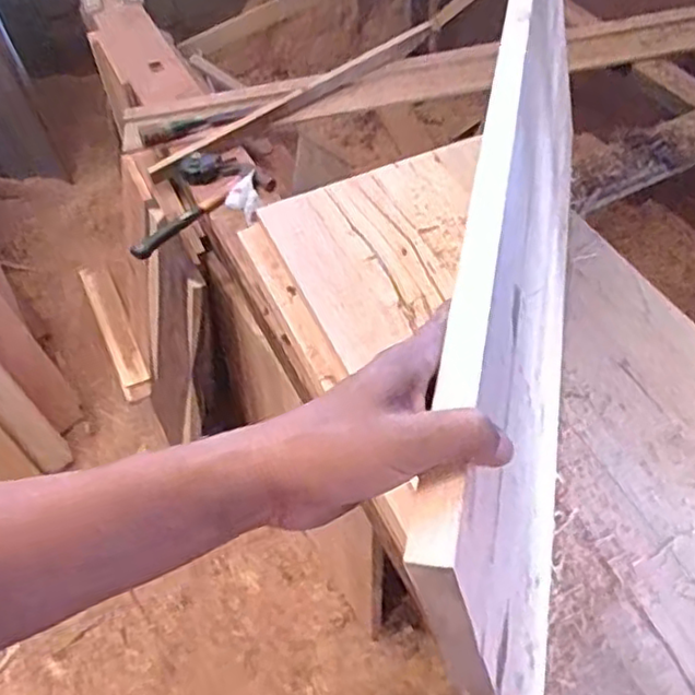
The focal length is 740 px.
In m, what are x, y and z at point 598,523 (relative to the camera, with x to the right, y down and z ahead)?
(0.248, 0.173, 0.743)

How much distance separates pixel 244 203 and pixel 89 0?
1548mm

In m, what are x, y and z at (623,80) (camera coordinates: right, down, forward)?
(0.612, -0.593, 1.591)

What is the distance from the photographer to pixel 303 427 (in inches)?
13.00

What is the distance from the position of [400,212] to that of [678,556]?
60.5 cm

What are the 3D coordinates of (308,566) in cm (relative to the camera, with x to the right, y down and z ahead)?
(-7.9, 45.3, 159.7)

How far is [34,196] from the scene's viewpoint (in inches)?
102.39

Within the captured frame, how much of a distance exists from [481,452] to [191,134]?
4.502ft

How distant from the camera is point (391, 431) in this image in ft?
1.051

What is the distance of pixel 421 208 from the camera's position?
1120 mm

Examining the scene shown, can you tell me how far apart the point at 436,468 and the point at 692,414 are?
0.605m

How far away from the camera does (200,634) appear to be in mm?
1582

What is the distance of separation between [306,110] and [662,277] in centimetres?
107.9

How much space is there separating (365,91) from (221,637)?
1199 mm

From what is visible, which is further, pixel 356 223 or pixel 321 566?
pixel 321 566

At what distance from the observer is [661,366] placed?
86.5 centimetres

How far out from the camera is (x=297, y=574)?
5.241 ft

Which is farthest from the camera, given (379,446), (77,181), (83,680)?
(77,181)

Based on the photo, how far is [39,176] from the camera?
2537mm

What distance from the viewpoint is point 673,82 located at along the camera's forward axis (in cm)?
166.2

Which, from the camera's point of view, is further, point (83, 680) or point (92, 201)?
point (92, 201)

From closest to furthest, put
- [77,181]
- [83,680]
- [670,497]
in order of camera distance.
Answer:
[670,497], [83,680], [77,181]

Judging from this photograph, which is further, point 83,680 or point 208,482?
point 83,680
